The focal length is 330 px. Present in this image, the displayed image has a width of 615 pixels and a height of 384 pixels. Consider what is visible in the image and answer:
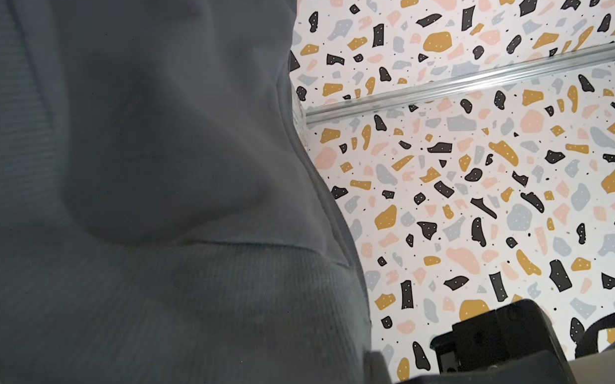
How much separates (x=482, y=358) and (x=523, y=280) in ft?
1.939

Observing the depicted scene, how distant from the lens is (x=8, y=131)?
105 millimetres

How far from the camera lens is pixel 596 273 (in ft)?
1.955

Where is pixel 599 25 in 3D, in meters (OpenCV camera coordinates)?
(0.653, -0.349, 0.652)

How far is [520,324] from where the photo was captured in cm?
14.6

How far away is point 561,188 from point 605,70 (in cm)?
31.8

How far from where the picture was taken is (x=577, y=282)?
0.599m

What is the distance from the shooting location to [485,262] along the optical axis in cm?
65.2

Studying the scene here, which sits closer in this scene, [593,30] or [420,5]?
[420,5]

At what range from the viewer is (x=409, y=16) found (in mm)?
631

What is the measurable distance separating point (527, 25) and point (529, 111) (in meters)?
0.186

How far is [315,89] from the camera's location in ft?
2.596

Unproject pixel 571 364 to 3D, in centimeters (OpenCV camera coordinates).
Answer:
(12.3, 7.5, 13.9)

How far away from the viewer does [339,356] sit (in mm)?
88

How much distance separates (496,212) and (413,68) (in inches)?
14.12

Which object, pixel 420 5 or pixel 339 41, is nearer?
pixel 420 5

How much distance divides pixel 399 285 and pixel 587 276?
38.1 cm

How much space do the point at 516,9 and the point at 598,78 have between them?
307 mm

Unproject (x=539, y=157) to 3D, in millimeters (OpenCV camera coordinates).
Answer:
(534, -73, 695)

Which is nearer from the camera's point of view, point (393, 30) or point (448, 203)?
point (393, 30)

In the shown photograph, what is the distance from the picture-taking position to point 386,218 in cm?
73.1
